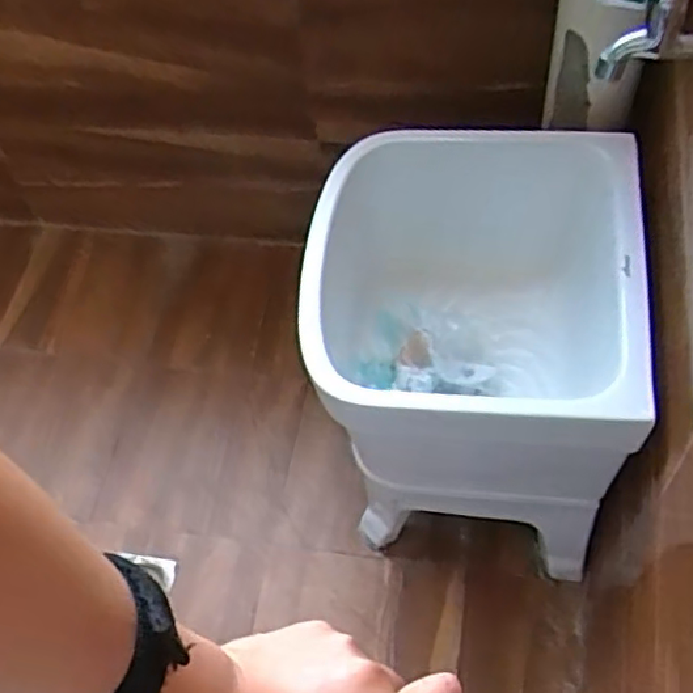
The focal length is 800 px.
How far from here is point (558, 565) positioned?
1.149 meters

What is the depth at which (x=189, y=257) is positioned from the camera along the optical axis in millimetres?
1536

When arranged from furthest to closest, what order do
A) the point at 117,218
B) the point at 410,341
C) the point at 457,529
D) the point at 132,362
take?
the point at 117,218 > the point at 132,362 > the point at 457,529 > the point at 410,341

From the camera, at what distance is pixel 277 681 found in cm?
32.1

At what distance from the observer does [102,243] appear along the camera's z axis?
161.2 cm

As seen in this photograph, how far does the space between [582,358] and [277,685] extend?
0.825 m

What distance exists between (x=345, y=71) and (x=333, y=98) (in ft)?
0.173

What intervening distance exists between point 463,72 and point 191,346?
64.7 cm

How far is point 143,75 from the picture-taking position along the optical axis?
131.7cm

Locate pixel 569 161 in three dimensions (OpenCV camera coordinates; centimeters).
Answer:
(28.4, -23.4, 103.4)

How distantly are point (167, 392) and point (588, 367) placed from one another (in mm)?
731

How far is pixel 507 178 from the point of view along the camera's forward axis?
106.7cm

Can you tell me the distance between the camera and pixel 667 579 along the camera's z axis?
109.0 cm

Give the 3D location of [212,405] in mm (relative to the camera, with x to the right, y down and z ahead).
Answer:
(-232, 103, 1391)

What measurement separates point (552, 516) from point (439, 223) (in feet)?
1.388

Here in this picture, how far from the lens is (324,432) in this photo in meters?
1.334

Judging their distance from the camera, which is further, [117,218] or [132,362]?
[117,218]

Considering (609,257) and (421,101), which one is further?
(421,101)

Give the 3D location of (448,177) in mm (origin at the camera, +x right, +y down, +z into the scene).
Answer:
(136, -223, 1078)

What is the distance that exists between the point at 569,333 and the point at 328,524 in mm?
475

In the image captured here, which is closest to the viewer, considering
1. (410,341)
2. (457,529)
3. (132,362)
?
(410,341)

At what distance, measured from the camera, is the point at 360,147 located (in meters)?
1.067

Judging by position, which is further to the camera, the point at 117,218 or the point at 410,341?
the point at 117,218
